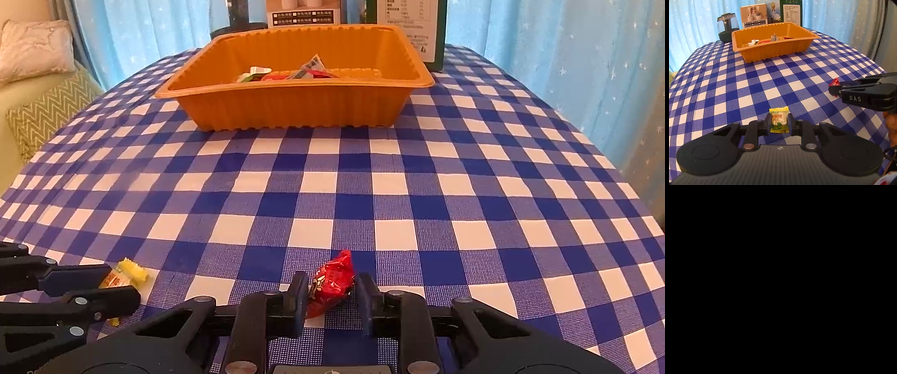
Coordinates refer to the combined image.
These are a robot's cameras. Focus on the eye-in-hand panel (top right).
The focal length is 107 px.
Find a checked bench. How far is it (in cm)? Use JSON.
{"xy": [726, 85], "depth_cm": 23.6}
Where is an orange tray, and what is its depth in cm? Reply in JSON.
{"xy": [775, 49], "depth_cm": 30.0}
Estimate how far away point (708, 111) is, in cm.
18.0
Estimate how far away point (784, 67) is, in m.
0.282
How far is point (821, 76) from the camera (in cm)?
25.3
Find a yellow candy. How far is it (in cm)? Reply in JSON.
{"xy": [778, 121], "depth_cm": 13.8}
